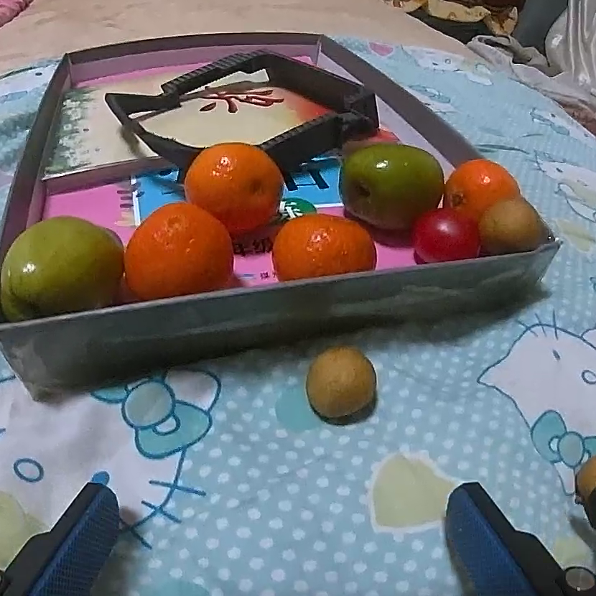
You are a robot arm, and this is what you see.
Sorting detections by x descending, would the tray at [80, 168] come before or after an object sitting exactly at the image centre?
after
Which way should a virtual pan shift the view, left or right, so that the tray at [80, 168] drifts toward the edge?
right
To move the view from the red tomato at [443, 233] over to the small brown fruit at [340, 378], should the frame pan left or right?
left
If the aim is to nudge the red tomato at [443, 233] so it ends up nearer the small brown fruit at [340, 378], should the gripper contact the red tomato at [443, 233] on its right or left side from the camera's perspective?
right
